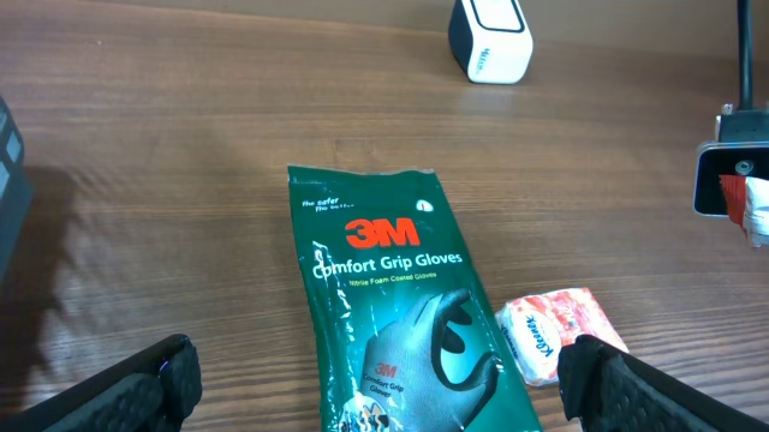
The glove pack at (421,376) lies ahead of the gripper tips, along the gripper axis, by 3.9 inches.
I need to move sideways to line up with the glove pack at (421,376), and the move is 0.9 inches right.
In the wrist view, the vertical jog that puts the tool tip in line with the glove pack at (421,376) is 4.7 inches down.
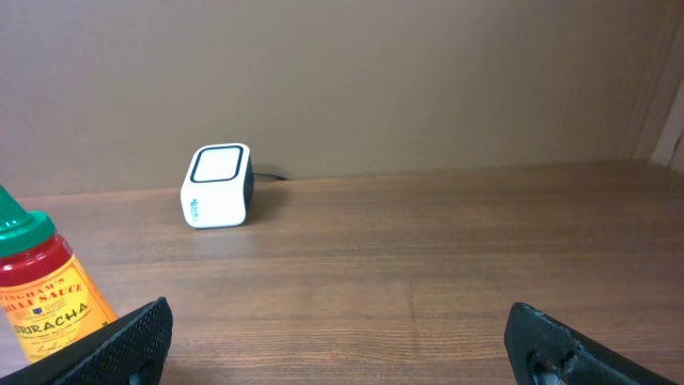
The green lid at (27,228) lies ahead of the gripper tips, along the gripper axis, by 4.5 inches.
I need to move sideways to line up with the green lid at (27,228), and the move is 7.8 inches left.
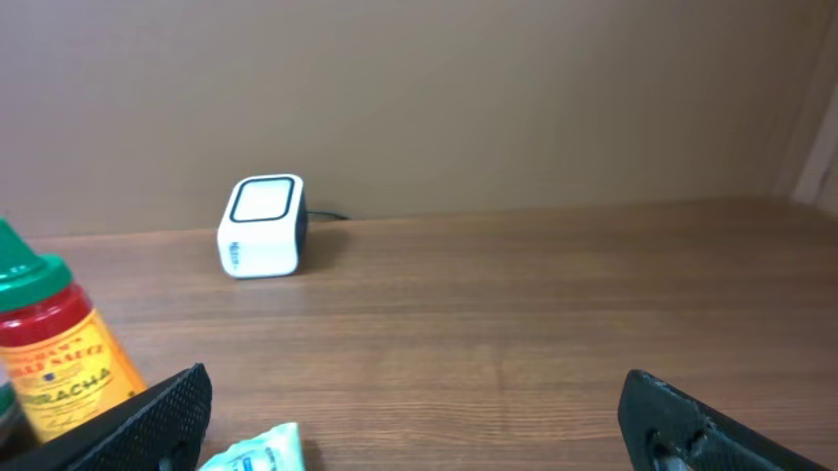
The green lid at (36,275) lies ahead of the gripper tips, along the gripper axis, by 4.7 inches.
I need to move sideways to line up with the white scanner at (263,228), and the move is 7.0 inches left.
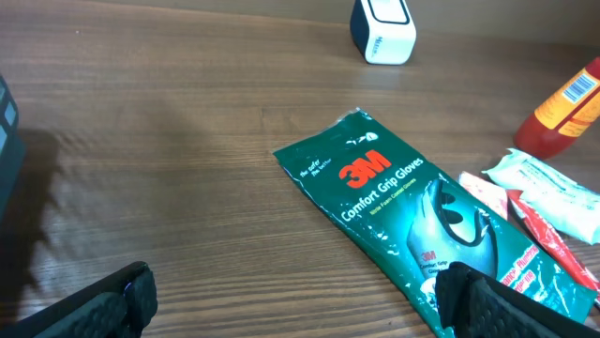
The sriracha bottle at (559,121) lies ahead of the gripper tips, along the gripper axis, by 11.8 inches.
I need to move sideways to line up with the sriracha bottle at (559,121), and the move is 12.9 inches right.
